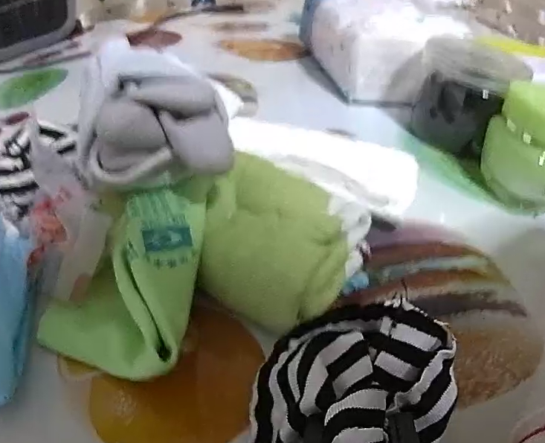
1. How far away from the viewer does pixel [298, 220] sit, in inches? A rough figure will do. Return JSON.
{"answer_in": 7}
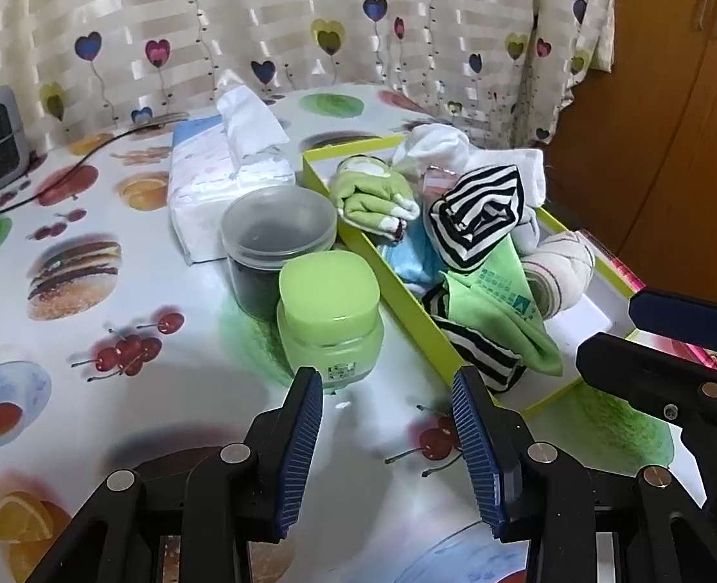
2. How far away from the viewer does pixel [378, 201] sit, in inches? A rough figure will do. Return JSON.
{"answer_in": 10}
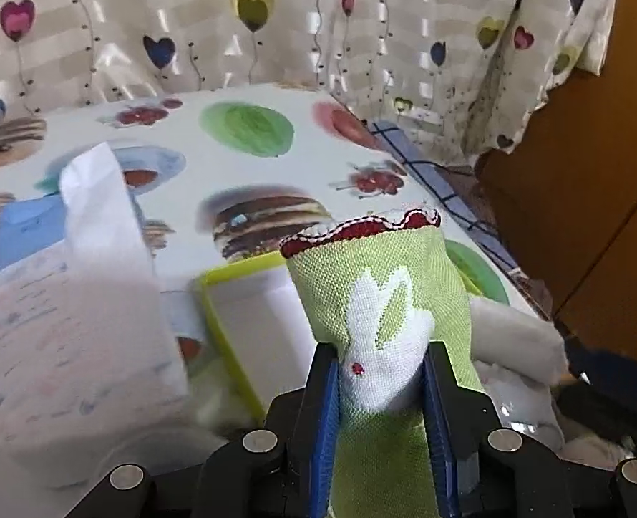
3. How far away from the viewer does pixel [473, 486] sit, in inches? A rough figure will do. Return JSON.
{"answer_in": 3}
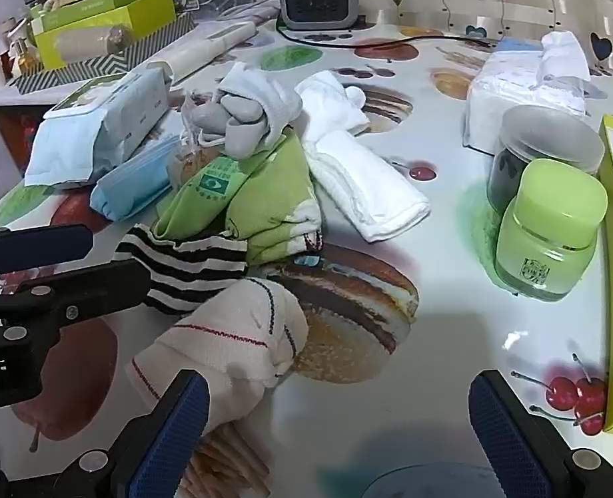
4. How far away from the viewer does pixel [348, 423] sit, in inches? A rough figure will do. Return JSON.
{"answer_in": 7}
